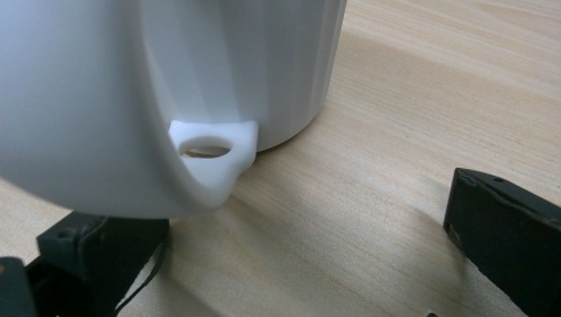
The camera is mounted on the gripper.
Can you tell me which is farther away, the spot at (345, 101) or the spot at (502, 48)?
My answer is the spot at (502, 48).
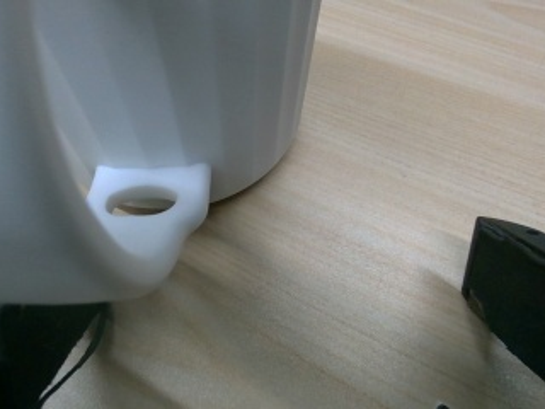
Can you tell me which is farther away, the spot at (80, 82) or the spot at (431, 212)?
My answer is the spot at (431, 212).
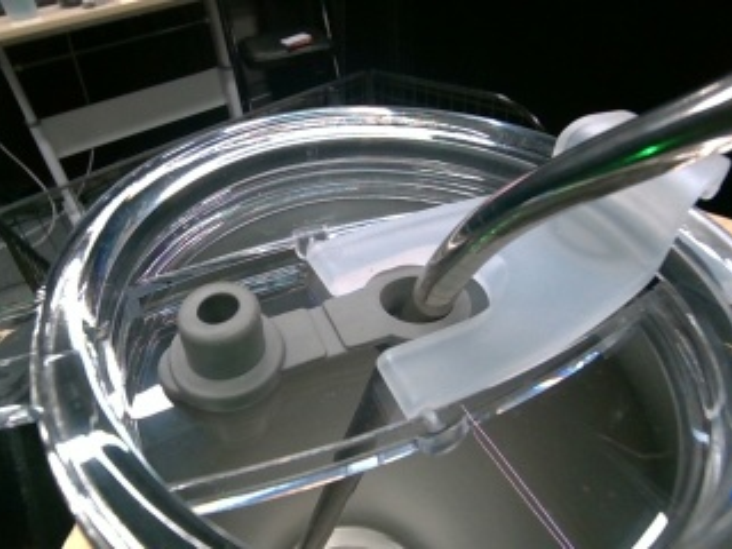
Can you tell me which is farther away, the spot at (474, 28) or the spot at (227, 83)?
My answer is the spot at (227, 83).
